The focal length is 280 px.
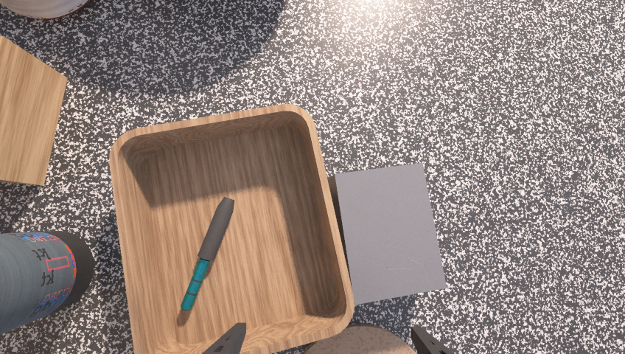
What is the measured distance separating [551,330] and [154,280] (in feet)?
0.839

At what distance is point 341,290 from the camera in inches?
6.23

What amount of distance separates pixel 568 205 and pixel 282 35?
239 mm

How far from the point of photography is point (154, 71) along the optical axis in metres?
0.188

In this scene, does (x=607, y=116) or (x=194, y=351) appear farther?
(x=607, y=116)

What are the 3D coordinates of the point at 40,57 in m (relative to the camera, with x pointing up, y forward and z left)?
(0.076, 0.182, 0.175)

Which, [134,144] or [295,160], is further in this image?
[295,160]

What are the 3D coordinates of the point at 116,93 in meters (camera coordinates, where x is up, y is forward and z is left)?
(0.054, 0.183, 0.127)

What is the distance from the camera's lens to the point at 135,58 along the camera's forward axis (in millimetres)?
188

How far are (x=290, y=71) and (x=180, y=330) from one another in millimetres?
177

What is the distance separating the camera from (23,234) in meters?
0.141

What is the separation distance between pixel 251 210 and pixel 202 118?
0.062 metres

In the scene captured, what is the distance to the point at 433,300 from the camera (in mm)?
185

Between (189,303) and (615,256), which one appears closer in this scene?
(189,303)

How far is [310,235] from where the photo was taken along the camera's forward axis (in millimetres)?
180

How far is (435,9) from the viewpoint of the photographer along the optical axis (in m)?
0.217

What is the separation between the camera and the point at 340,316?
15.1cm
